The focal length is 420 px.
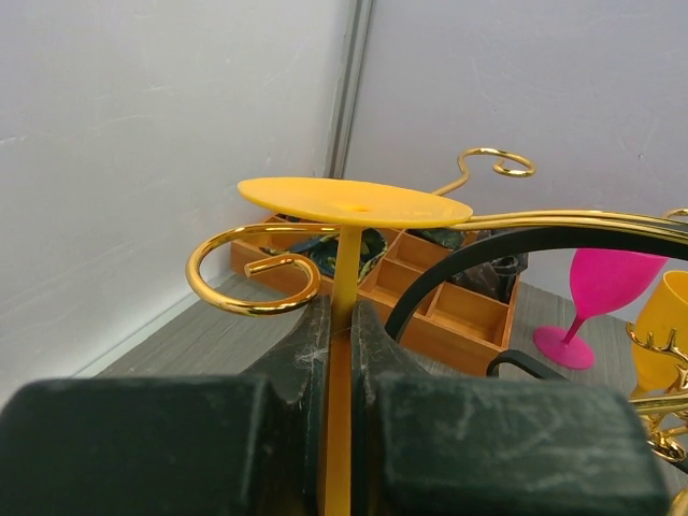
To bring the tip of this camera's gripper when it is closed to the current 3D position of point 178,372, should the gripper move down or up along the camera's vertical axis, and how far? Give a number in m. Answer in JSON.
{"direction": "down", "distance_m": 0.092}

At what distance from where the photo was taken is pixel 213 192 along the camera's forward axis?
1.624ft

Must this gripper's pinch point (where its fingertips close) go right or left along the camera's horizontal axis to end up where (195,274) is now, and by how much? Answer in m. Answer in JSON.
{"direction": "left", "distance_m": 0.046}

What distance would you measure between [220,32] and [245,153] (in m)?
0.14

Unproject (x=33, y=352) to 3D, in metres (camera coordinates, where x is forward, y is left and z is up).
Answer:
(0.355, 0.265, -0.079)

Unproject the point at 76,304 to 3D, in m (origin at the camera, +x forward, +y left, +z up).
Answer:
(0.377, 0.242, -0.041)

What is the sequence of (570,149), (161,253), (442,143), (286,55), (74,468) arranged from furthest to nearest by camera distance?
(442,143) → (570,149) → (286,55) → (161,253) → (74,468)

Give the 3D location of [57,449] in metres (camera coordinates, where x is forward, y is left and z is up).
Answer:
(0.031, 0.021, -0.014)

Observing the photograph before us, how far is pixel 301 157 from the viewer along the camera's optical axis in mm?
658

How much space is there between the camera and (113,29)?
0.32 metres

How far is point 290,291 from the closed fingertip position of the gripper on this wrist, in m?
0.38

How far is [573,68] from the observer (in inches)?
22.08

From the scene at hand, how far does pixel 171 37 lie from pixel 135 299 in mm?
258

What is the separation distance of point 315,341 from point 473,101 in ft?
2.04

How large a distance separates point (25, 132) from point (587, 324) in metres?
0.66

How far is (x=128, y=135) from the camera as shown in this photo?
1.186 feet

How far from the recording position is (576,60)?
1.824 feet

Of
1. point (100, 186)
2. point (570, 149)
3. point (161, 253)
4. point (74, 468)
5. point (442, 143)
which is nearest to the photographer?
point (74, 468)

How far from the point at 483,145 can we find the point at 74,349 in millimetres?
596

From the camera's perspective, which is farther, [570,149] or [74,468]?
[570,149]

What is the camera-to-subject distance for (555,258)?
0.68 meters

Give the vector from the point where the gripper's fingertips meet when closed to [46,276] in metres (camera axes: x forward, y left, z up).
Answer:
(0.191, 0.241, 0.003)

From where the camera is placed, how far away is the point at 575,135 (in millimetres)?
593

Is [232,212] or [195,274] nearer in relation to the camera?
[195,274]

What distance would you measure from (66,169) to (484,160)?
55.8 cm

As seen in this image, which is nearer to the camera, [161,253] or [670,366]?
[670,366]

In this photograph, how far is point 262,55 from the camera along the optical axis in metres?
0.48
